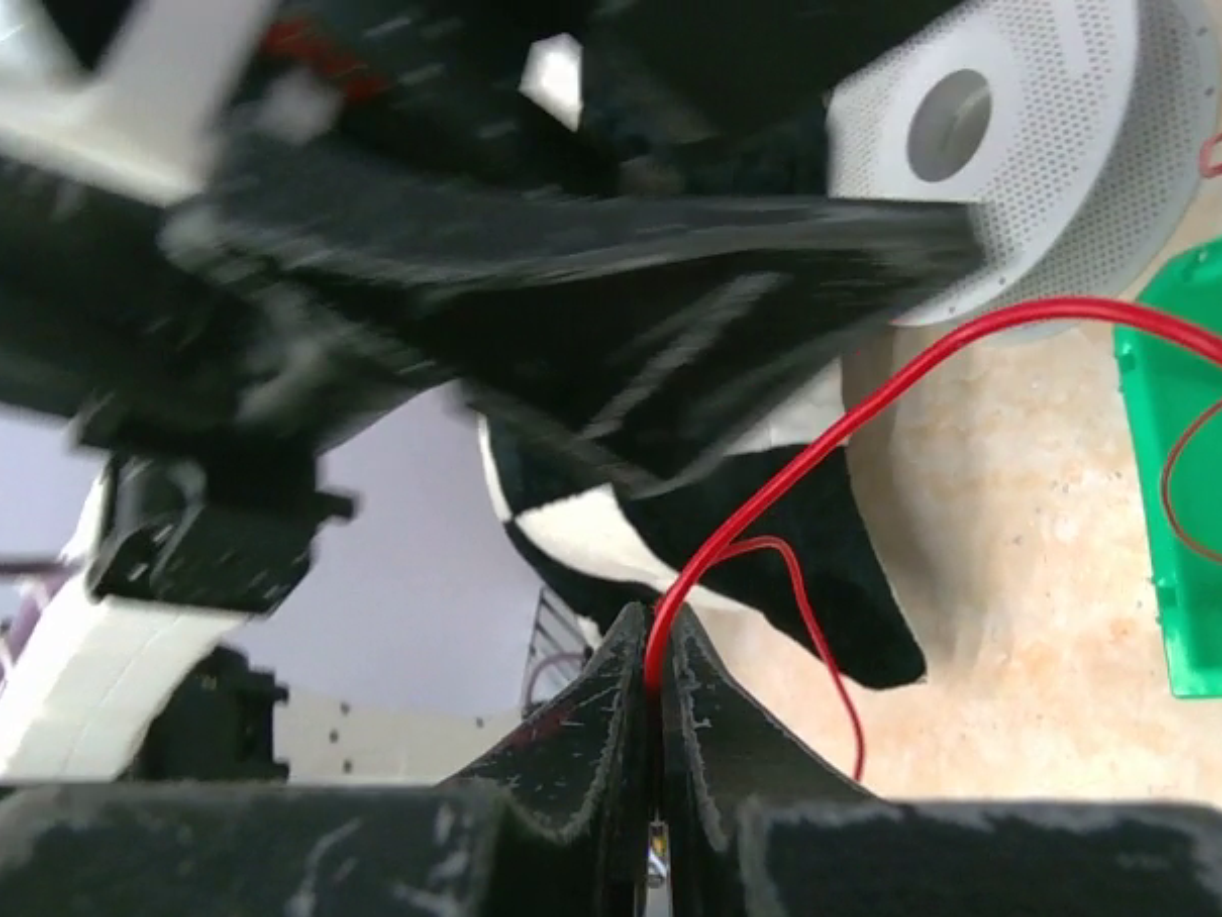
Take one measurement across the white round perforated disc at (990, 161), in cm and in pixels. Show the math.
Physical size: about 18.5 cm
Opposite edges: (830, 167), (1195, 155)
Apparent size = sqrt((1195 - 830)^2 + (167 - 155)^2) = 365 px
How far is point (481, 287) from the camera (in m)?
0.140
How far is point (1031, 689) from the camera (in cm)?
44.3
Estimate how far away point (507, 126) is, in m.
0.188
